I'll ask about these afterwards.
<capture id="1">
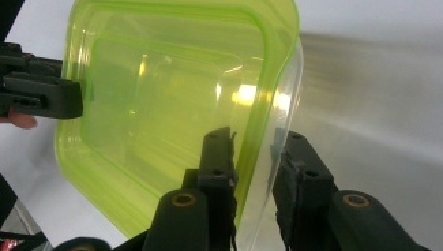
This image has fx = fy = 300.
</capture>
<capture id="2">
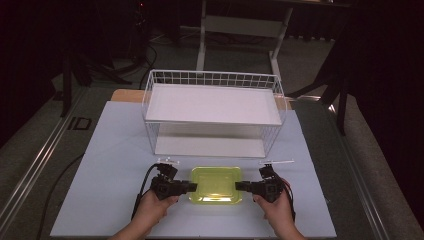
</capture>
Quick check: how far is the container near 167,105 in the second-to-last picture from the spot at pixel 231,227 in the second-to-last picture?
0.105 meters

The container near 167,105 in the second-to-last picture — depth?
0.168 meters

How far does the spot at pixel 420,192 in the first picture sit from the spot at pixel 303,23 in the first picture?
0.105 meters

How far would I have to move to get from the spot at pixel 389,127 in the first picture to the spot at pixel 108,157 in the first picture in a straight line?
0.156 meters

